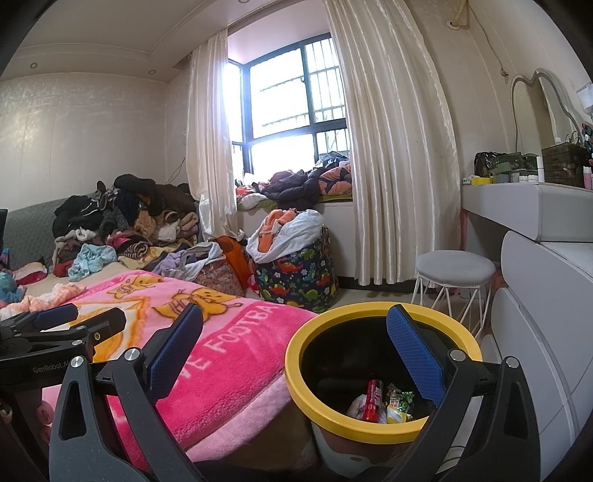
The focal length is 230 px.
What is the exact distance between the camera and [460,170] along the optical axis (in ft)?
3.572

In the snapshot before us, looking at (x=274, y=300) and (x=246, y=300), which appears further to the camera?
(x=274, y=300)

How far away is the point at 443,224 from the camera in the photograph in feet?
3.656

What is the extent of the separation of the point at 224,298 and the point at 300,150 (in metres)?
2.194

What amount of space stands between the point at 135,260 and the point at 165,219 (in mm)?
429

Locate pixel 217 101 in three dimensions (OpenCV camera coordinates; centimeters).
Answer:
(-70.3, -127.9, 167.7)

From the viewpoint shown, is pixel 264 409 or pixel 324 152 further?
pixel 324 152

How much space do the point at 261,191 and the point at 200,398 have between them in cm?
191.6

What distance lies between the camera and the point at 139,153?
2093 millimetres

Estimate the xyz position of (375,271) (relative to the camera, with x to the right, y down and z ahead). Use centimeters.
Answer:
(51.1, 18.3, 138.1)

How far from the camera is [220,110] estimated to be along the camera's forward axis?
1701mm

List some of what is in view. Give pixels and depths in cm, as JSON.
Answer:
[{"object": "bin", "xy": [296, 374], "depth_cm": 23.6}, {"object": "trash", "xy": [380, 403], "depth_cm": 33.7}]

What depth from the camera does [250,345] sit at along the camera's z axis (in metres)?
0.350

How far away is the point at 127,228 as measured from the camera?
1.440 metres

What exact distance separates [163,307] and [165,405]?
311mm

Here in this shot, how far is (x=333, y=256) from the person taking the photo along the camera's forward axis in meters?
1.655

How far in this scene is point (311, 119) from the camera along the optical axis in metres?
2.222

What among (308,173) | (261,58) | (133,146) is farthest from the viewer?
(261,58)
